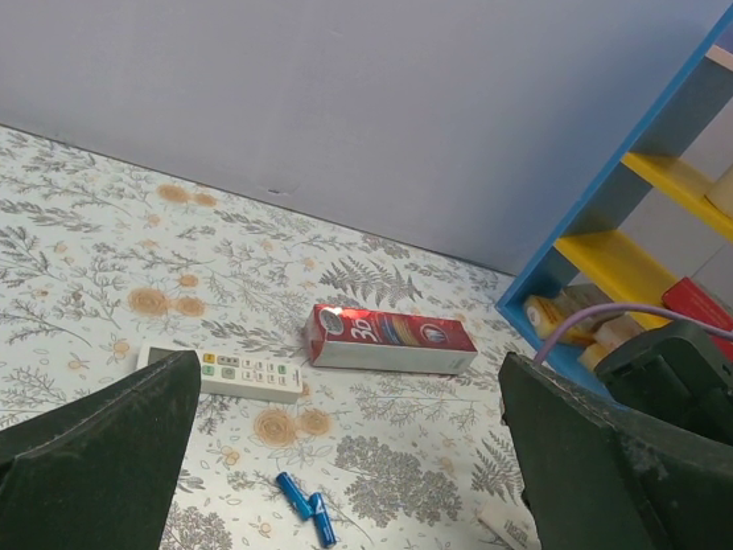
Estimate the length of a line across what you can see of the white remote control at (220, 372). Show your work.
Real span: about 3.6 cm
Opposite edges: (217, 392), (223, 355)
Apparent span = sqrt((223 - 217)^2 + (392 - 355)^2) = 37 px
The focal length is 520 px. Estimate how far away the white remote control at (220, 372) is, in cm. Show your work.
Depth = focal length * real span / apparent span = 520 * 3.6 / 37 = 50.6 cm
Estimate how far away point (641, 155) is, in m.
0.628
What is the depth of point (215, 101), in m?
0.661
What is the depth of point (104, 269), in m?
0.526
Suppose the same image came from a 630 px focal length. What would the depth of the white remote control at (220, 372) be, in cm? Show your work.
Depth = focal length * real span / apparent span = 630 * 3.6 / 37 = 61.3 cm
